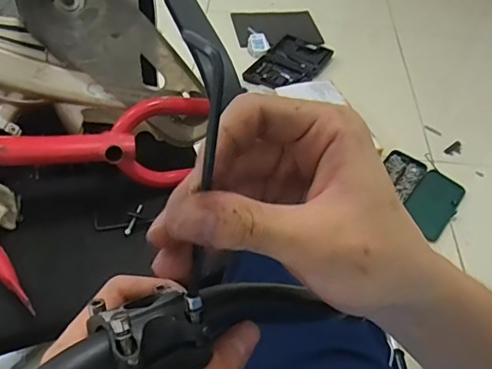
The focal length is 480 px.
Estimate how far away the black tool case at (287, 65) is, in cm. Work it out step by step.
Edges: (243, 78), (333, 50)
Real size ≈ 34.0 cm
Size in pixels = √((333 - 243)² + (78 - 50)²) = 94 px
Depth = focal length · real size / size in pixels = 480 · 34.0 / 94 = 173.6 cm
